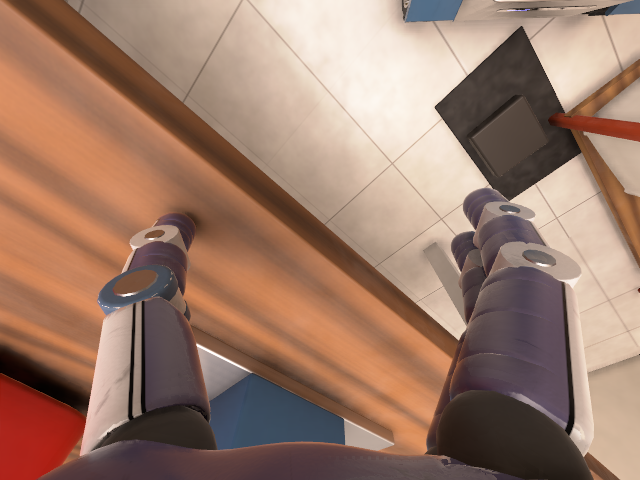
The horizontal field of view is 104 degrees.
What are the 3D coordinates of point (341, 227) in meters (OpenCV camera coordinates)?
(0.084, -0.049, 0.979)

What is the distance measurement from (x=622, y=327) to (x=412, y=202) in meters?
1.323

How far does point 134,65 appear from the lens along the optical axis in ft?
0.419

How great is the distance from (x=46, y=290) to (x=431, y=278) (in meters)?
1.160

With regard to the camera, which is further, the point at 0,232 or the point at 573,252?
the point at 573,252

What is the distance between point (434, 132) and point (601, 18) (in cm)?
44.8

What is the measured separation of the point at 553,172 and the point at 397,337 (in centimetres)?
103.2

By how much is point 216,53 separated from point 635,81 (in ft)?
3.607

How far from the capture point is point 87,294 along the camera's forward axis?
168 mm

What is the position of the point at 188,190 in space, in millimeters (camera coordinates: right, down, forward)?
(-66, -25, 127)

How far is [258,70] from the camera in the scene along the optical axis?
71.6 cm

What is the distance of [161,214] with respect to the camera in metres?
0.134

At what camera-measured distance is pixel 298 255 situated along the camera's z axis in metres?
0.146

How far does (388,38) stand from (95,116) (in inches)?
31.25

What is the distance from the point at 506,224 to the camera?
0.084m

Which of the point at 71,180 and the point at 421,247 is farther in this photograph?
the point at 421,247

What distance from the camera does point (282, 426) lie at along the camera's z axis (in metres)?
0.176

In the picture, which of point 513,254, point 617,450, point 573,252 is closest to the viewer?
point 513,254

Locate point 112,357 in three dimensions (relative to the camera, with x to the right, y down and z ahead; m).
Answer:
(-0.047, 0.027, 0.057)

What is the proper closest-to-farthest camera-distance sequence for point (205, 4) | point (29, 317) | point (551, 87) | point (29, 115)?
1. point (29, 115)
2. point (29, 317)
3. point (205, 4)
4. point (551, 87)

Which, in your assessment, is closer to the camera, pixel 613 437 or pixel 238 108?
pixel 238 108

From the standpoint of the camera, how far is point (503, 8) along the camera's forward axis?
48.3 cm

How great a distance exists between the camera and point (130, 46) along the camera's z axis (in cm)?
69.5
